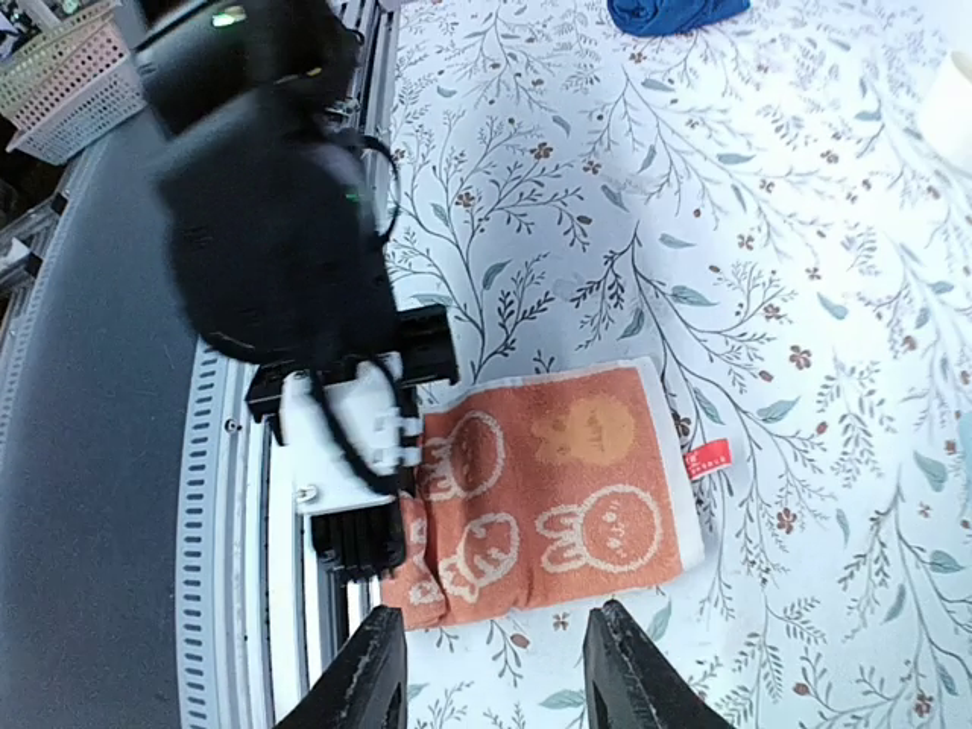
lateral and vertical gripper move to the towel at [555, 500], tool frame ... 3.6 centimetres right, 10.2 centimetres down
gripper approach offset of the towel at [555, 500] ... 15.7 centimetres
